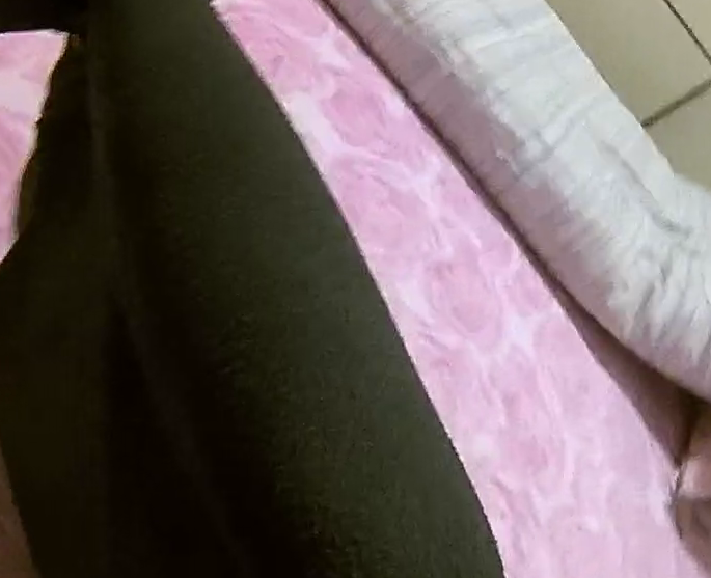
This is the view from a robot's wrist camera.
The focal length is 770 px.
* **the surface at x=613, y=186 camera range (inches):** 35
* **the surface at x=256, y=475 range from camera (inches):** 3
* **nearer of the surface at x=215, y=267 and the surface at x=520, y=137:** surface at x=215, y=267
